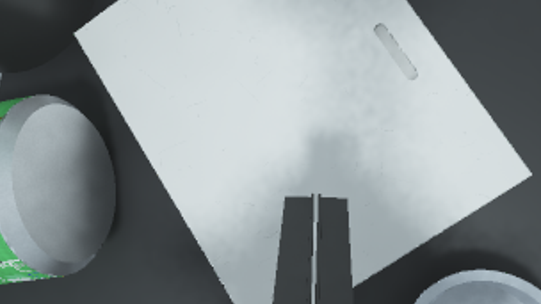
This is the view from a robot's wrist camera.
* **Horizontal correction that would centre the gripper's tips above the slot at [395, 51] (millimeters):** 63 mm
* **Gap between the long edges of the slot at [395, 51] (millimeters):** 5 mm
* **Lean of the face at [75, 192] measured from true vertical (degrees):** 0°
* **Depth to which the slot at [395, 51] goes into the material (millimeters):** 3 mm
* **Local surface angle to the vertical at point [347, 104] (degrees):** 90°
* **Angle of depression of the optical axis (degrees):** 76°
